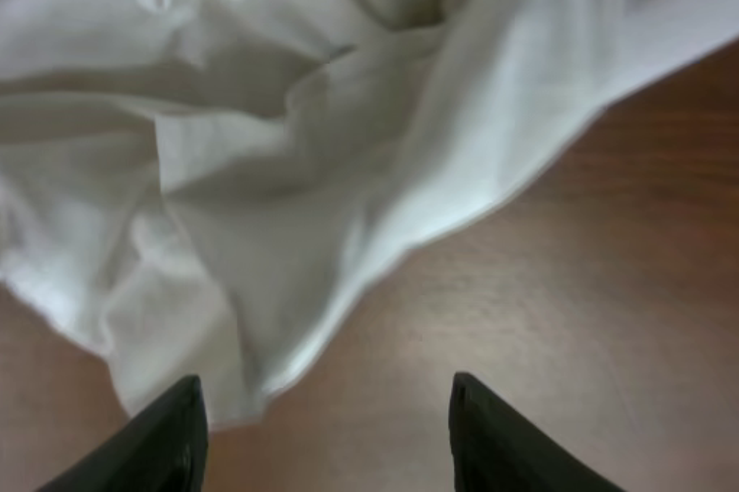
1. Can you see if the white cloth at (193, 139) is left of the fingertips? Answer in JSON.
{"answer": true}
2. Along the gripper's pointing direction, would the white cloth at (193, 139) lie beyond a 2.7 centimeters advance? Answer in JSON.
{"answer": true}
